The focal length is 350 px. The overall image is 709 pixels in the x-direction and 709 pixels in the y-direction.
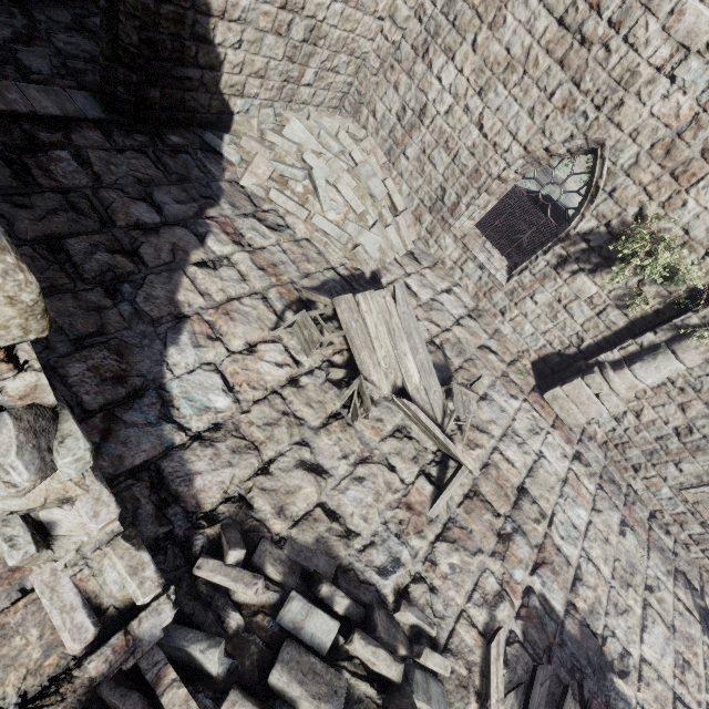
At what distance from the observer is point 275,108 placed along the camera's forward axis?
831 cm

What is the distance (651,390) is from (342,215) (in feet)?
25.4

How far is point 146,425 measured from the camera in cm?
433

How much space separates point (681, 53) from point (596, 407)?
6.54m

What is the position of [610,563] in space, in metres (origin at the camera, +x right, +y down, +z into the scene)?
(5.17, 4.21, 7.14)

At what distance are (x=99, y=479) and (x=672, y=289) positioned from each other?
31.8 feet

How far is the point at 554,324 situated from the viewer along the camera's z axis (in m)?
8.71

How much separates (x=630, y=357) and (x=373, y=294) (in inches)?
233

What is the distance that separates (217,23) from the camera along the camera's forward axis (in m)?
6.15

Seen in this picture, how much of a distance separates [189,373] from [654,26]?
9288 millimetres

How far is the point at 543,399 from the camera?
8867 millimetres

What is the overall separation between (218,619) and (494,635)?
387 centimetres

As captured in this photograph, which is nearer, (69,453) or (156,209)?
(69,453)

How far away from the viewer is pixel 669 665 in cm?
652

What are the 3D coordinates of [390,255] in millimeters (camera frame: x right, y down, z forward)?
(874, -2406, 8602)

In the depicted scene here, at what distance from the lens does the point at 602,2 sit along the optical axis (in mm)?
6168

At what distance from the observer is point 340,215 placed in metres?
7.89

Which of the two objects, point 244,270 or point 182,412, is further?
point 244,270

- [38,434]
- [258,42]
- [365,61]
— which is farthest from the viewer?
[365,61]

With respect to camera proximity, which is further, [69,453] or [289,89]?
[289,89]

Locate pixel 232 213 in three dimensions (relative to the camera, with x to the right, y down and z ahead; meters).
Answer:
(-2.35, -2.71, 6.80)

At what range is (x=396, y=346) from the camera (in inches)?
248

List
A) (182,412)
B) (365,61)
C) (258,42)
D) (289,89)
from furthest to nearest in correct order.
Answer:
(365,61) > (289,89) > (258,42) > (182,412)
